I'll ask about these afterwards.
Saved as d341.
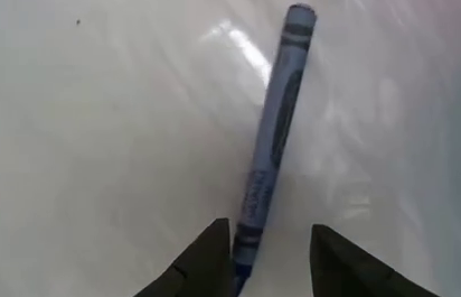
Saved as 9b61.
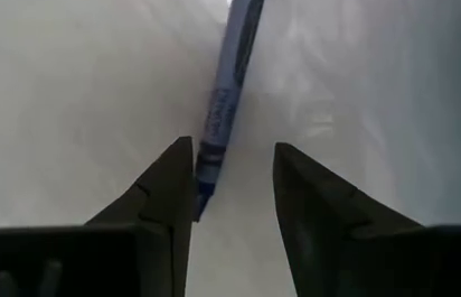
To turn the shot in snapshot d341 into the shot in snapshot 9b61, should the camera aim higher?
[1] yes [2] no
2
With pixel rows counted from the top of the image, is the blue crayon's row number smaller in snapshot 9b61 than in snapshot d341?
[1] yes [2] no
1
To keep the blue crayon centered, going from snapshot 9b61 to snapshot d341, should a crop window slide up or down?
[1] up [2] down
2
